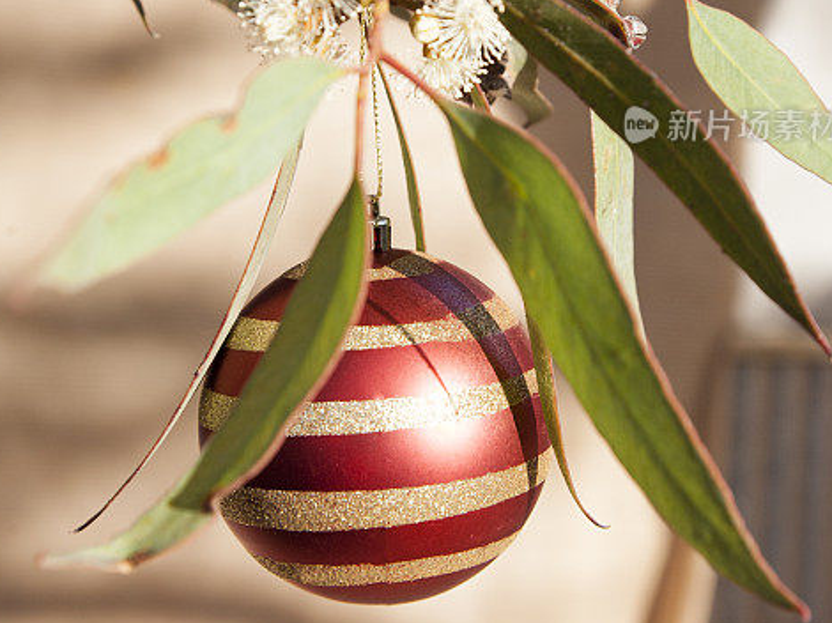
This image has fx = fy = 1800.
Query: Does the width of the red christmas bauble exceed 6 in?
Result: Nope.
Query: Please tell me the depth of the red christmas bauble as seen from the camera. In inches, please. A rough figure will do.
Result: 16
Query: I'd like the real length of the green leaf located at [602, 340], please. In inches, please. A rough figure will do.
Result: 5
